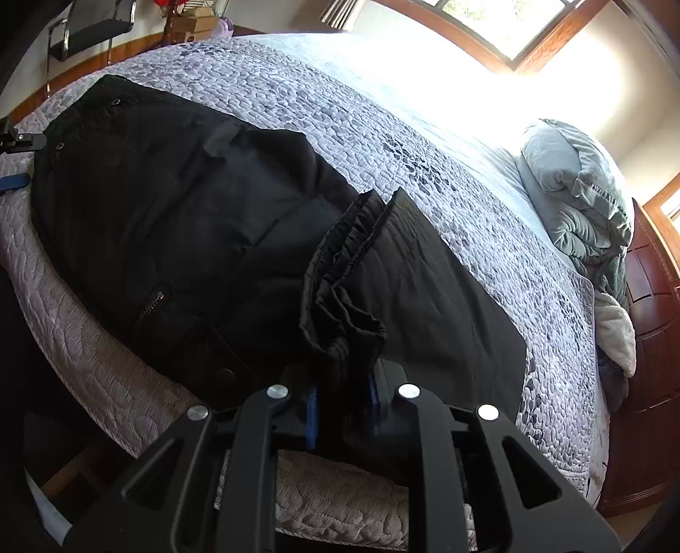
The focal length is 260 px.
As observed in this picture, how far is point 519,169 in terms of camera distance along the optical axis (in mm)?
953

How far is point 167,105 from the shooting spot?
0.185 meters

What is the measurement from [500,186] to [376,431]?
0.869 m

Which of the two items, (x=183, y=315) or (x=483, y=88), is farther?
(x=483, y=88)

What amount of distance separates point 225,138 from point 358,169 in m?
0.205

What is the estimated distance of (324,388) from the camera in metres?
0.093

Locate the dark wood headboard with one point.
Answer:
[650, 323]

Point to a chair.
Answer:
(89, 30)

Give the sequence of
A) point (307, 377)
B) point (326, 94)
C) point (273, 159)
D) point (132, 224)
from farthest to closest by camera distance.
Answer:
point (326, 94) → point (273, 159) → point (132, 224) → point (307, 377)

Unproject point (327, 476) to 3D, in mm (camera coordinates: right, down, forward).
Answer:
(-11, 154, 161)

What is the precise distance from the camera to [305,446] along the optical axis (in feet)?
0.207

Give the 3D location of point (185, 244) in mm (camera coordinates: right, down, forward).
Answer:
(-106, -23, 153)

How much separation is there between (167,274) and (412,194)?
35.6cm

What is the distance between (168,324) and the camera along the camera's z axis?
0.447ft

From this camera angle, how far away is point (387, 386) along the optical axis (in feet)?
0.274

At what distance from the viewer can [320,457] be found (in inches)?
6.53

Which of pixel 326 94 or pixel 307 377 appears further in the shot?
pixel 326 94

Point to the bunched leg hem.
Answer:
(344, 272)

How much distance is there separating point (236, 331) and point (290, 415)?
0.099 m

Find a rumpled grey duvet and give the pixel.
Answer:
[582,191]

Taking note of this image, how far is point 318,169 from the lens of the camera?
246 millimetres
